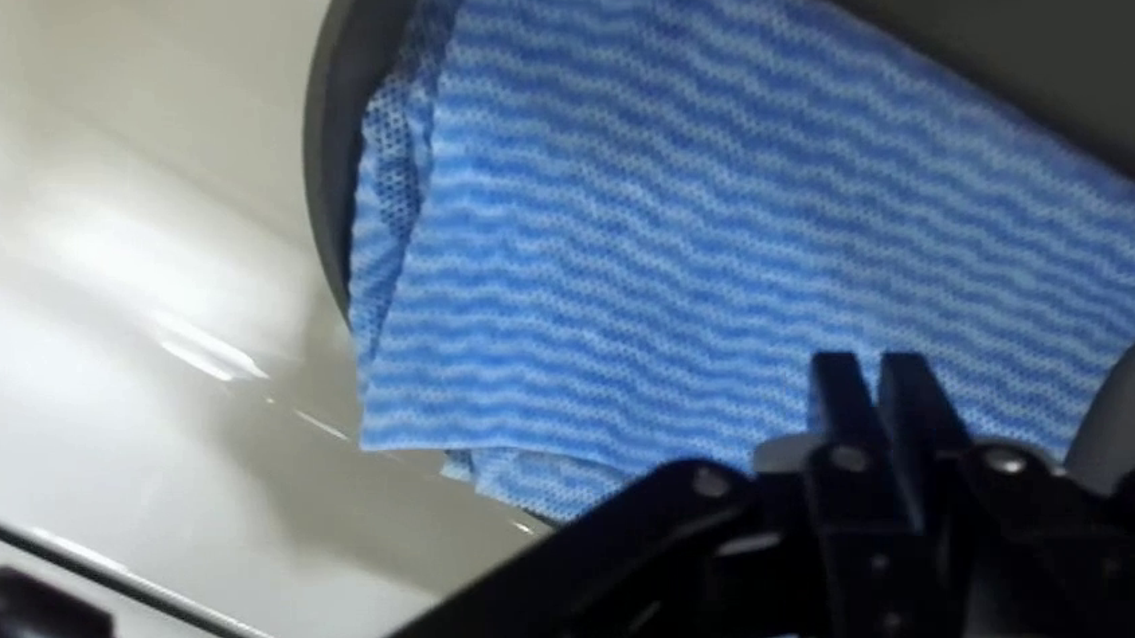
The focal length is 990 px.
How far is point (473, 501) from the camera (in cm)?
32.4
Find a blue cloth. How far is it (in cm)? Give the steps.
Position in the image: (693, 191)
Edges: (371, 105), (1069, 441)
Size in the image = sqrt((1069 - 371)**2 + (441 - 105)**2) = 775 px
True size ~ 17.8 cm
Distance = focal length * true size / size in the image = 990 * 17.8 / 775 = 22.7 cm
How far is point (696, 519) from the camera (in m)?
0.112
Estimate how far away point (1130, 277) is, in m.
0.218
